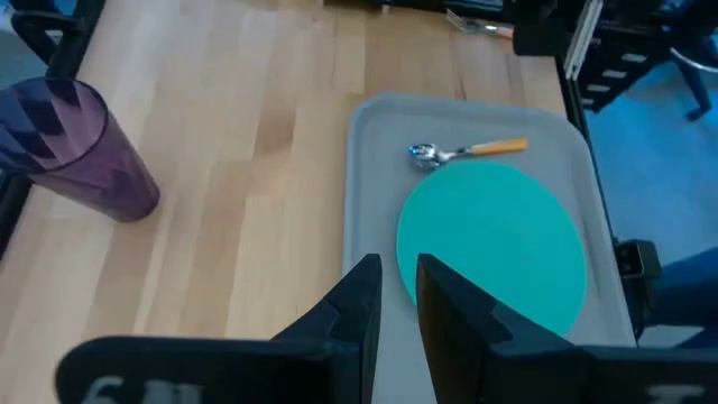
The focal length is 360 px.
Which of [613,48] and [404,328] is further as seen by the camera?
[613,48]

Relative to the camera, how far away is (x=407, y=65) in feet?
1.90

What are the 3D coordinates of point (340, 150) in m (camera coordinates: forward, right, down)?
(0.504, -0.030, -0.076)

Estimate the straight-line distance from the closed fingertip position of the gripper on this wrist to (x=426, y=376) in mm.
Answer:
356

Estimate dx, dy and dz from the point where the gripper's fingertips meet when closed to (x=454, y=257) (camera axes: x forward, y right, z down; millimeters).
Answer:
(353, 108, 46)

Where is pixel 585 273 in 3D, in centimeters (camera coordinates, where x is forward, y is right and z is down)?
(46.9, 29.0, 8.7)

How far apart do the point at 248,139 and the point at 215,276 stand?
0.19 metres

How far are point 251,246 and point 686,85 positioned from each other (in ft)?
8.44

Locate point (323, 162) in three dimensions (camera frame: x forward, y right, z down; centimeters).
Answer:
(49.3, -5.2, -6.0)

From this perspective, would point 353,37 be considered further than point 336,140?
Yes

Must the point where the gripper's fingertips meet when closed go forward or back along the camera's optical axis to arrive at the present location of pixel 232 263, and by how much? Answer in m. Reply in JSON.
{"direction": "forward", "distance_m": 0.318}

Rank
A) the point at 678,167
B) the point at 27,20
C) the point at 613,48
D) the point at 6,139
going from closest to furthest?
the point at 6,139, the point at 27,20, the point at 613,48, the point at 678,167

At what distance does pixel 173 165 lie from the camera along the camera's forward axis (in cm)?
46.1

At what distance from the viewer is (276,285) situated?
1.396 ft

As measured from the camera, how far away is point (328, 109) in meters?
0.53

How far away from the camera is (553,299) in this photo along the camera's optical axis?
17.93 inches

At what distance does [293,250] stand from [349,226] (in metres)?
0.07

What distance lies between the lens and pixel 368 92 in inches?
21.56

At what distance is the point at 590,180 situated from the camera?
52.3 centimetres

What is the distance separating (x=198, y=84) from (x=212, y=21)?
0.398 feet

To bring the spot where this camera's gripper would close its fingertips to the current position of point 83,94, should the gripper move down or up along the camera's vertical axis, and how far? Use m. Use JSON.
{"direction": "up", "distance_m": 0.117}

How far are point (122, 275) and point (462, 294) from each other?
0.44 meters

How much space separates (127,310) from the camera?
0.39m

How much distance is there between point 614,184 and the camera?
1.66 metres

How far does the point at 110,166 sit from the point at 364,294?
336mm

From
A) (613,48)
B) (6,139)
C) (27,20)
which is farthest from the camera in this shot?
(613,48)
